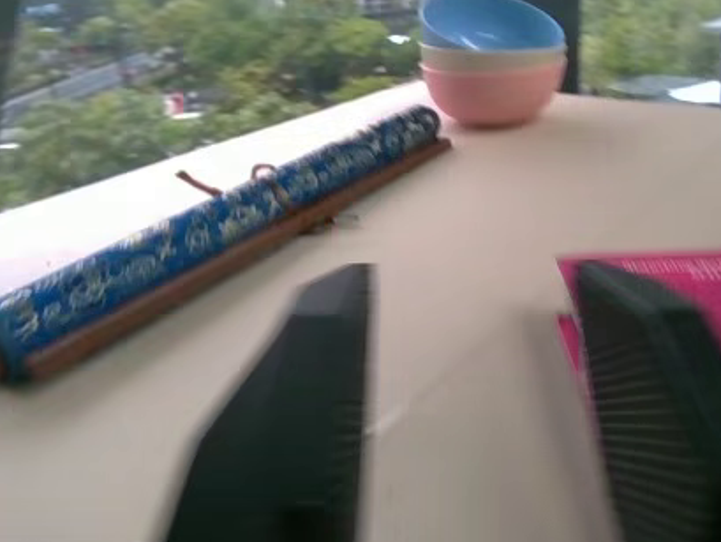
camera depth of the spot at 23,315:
31.0 cm
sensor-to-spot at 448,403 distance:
26.4 cm
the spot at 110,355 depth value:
33.0 cm
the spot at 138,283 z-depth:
34.5 cm
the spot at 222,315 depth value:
35.4 cm
